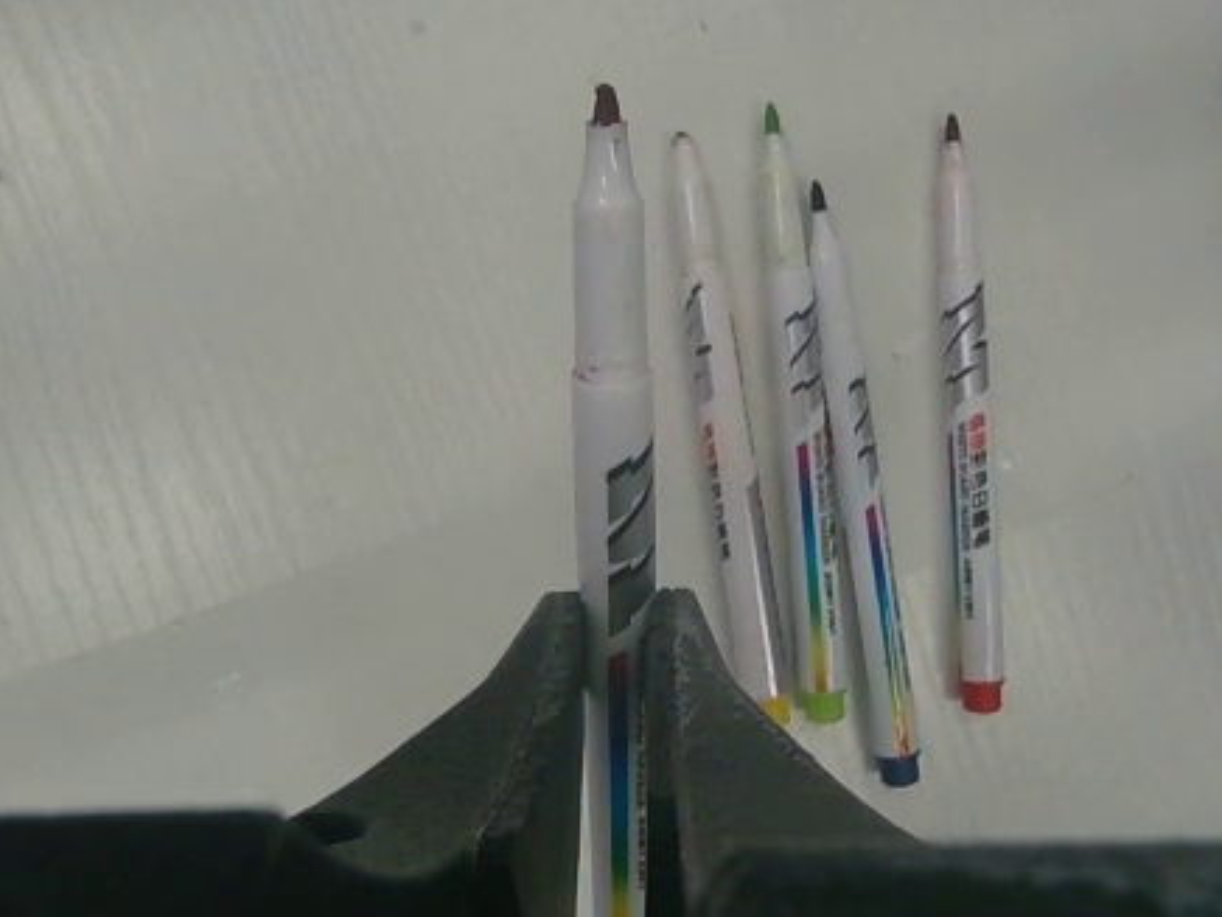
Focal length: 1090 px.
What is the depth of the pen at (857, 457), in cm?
24.4
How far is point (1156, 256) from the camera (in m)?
0.260
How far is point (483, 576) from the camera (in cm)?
23.0
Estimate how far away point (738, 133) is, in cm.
23.8
